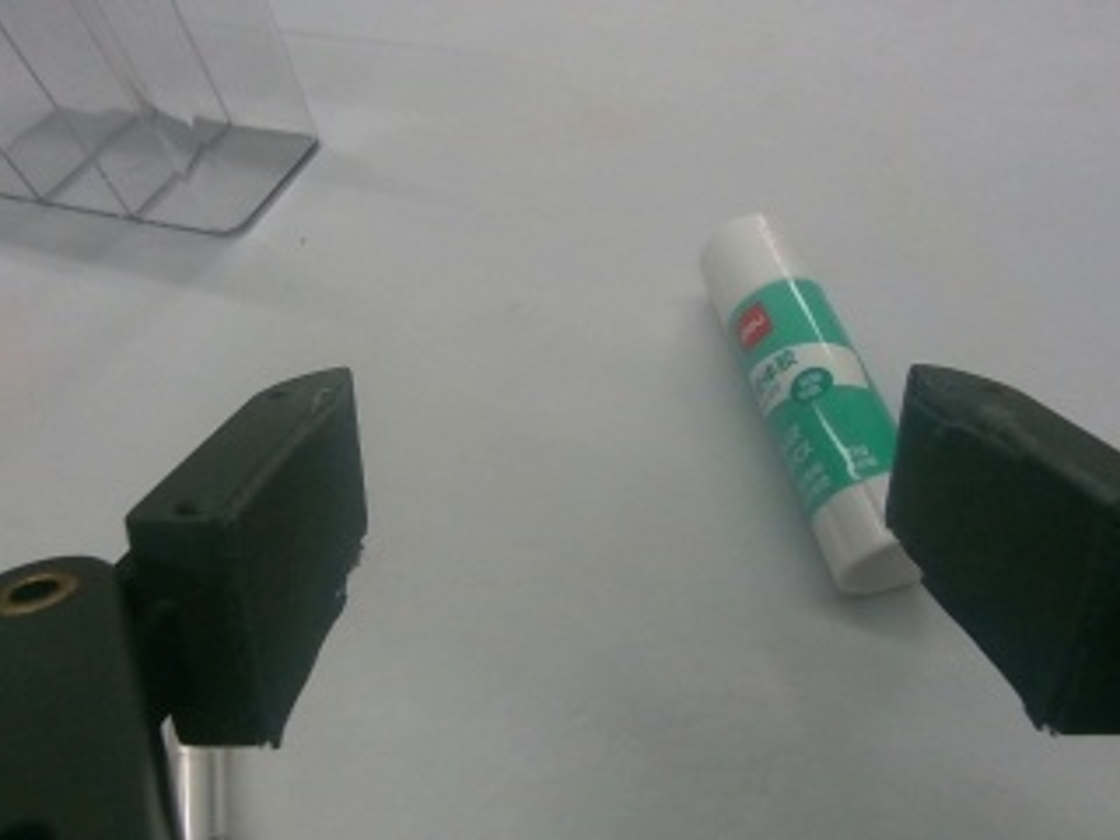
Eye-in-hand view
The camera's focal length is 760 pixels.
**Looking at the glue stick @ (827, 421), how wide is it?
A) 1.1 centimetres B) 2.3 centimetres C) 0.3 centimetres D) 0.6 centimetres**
B) 2.3 centimetres

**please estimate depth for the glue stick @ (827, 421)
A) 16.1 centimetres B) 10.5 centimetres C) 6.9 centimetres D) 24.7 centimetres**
A) 16.1 centimetres

